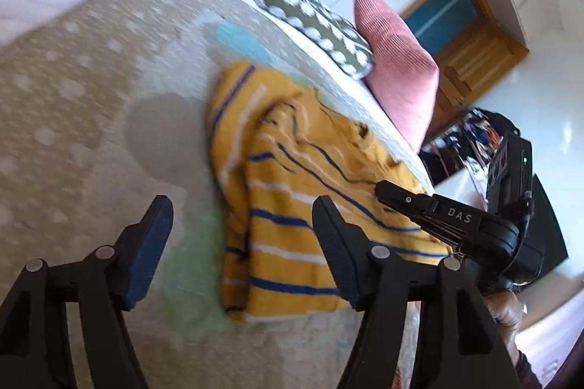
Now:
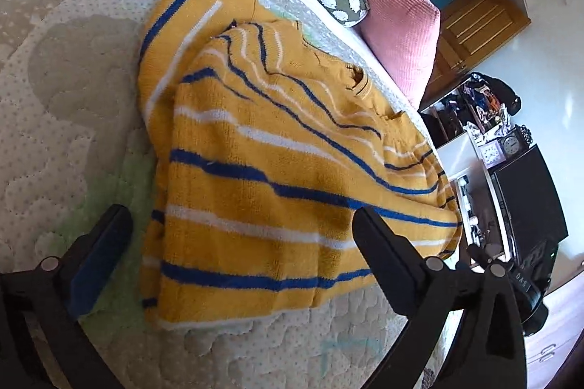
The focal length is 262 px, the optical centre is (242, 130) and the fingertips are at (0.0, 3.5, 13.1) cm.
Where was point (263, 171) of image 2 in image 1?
[306, 220]
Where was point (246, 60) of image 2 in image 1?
[284, 136]
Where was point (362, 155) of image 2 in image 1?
[366, 205]
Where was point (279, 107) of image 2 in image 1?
[309, 172]
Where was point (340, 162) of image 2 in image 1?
[352, 211]
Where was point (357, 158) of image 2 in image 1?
[363, 207]
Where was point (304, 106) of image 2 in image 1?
[324, 168]
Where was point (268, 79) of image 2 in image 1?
[298, 148]
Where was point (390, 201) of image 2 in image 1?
[386, 238]
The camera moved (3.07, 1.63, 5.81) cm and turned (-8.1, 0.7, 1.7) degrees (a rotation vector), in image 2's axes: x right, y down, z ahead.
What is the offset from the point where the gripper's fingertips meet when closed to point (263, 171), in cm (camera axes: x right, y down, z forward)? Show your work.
In image 1: (306, 220)
Lens distortion: too large to triangulate
Depth by eye ≈ 10.4 cm
Right of the camera = (x - centre x) · depth / focal length = (263 - 242) · 10.4 / 262 = 0.8 cm
Down from the camera = (y - centre y) · depth / focal length = (171 - 130) · 10.4 / 262 = 1.6 cm
Offset = (right, down, depth) - fingertips = (0.8, 1.6, 10.4) - (0.0, 3.5, 13.1) = (0.8, -1.9, -2.7) cm
Between the fingers? no
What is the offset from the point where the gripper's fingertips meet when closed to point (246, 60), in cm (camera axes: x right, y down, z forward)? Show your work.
In image 1: (284, 136)
Lens distortion: small
With the camera's turn undone = (284, 136) rotated by (8.1, -0.7, -1.7) degrees = (281, 98)
Parallax in y = 98 - 60 = 38 px
Pixels from centre = 98 - 130 = -32 px
Depth = (focal length · move down - pixels from centre · move ahead) / parallax = (262 · 1.63 - (-32) · 5.81) / 38 = (427.06 - (-185.92)) / 38 = 612.98 / 38 = 16.1 cm
Right of the camera = (x - centre x) · depth / focal length = (246 - 242) · 16.1 / 262 = 0.2 cm
Down from the camera = (y - centre y) · depth / focal length = (60 - 130) · 16.1 / 262 = -4.3 cm
Offset = (right, down, depth) - fingertips = (0.2, -4.3, 16.1) - (0.0, 3.5, 13.1) = (0.2, -7.8, 3.0) cm
Between the fingers? no
